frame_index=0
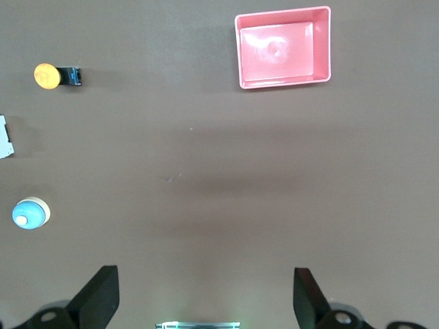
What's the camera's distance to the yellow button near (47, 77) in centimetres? Approximately 47.2 centimeters.
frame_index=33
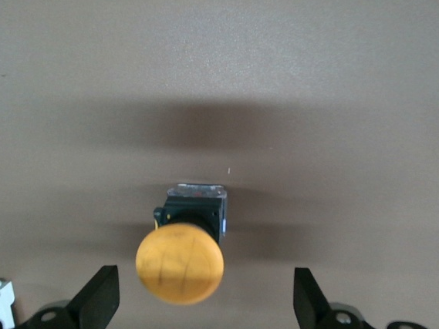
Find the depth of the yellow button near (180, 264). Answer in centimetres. Close to 12.4 centimeters.
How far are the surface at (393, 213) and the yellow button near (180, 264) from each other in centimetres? Looks like 15.2 centimeters.
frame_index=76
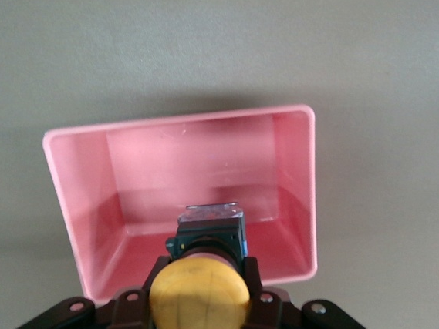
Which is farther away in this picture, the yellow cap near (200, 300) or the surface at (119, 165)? The surface at (119, 165) is further away.
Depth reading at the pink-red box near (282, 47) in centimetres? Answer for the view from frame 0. Roughly 51.8 centimeters.
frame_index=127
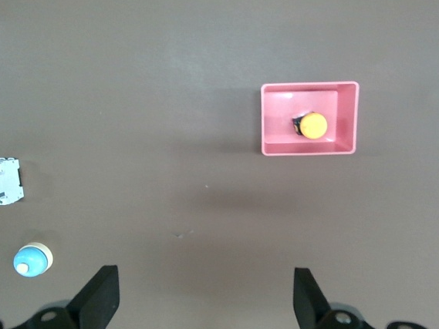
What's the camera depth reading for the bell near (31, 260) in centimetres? Estimated at 56.5 centimeters.
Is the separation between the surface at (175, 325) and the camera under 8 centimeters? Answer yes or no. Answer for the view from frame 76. No
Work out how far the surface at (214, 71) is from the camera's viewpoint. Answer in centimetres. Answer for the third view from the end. The surface at (214, 71) sits about 18.0 centimeters away.
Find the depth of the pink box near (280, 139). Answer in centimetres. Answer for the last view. It's about 52.4 centimeters away.
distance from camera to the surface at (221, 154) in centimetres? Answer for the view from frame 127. It's roughly 53.7 centimeters from the lens.
